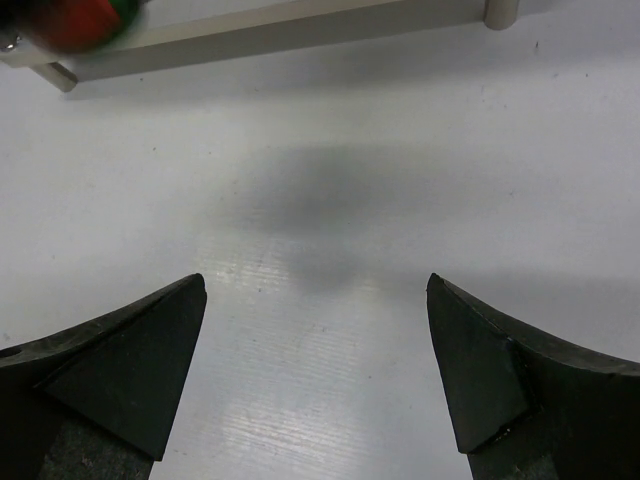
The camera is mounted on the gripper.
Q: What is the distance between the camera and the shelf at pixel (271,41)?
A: 14.8 in.
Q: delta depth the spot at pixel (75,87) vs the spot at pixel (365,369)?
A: 7.0 in.
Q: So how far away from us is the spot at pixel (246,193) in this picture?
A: 13.1 in.
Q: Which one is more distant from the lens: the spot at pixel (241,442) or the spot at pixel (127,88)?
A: The spot at pixel (127,88).
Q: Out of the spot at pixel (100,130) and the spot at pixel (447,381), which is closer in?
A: The spot at pixel (447,381).
